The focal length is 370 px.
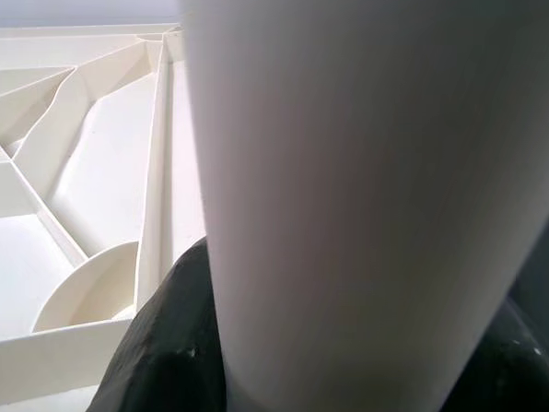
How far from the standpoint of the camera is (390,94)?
4.4 cm

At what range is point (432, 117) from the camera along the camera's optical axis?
0.04 m

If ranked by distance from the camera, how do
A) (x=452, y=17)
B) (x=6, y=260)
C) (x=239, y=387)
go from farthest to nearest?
1. (x=6, y=260)
2. (x=239, y=387)
3. (x=452, y=17)

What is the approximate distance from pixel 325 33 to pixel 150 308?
0.05 metres

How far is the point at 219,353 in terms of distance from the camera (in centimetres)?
6.1

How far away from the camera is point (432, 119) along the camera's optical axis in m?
0.04

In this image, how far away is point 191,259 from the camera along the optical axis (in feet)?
0.23

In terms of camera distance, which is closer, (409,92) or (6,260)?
(409,92)

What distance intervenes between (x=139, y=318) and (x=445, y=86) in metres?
0.06

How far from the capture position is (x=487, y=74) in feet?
0.14

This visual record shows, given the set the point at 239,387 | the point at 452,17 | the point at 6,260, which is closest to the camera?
the point at 452,17

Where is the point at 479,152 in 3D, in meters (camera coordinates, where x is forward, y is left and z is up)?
(0.047, -0.026, 0.007)

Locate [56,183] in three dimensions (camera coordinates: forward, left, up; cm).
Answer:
(21.7, 12.6, 1.3)

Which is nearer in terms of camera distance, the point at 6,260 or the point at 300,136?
the point at 300,136

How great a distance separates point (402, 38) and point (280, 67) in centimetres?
1.5

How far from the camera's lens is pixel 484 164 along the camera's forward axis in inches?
1.90

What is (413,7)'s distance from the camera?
0.132 ft

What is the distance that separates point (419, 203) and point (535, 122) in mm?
17

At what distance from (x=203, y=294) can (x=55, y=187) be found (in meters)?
0.19

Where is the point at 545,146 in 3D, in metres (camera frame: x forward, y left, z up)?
(0.049, -0.036, 0.008)

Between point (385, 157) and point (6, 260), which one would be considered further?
point (6, 260)

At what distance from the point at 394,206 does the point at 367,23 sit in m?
0.02

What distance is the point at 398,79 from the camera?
0.04 m
